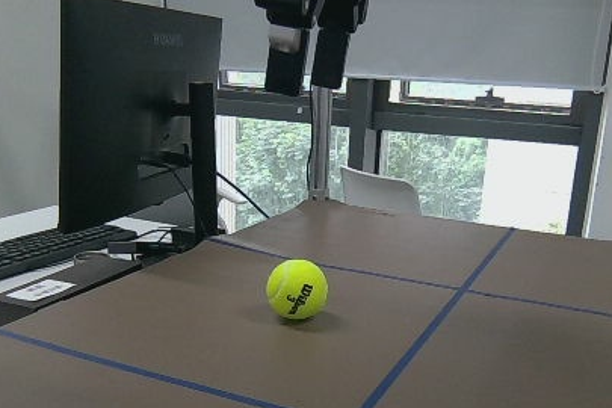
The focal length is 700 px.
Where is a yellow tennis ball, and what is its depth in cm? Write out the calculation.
Location: (295, 281)
Endpoints: (266, 290), (327, 290)
Size in the image = 327 - 266 = 61 px
Real size ≈ 6.7 cm
Distance = focal length · real size / size in the image = 700 · 6.7 / 61 = 76.9 cm
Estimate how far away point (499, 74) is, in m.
2.41
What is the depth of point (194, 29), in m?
1.22
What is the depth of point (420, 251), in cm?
107.8
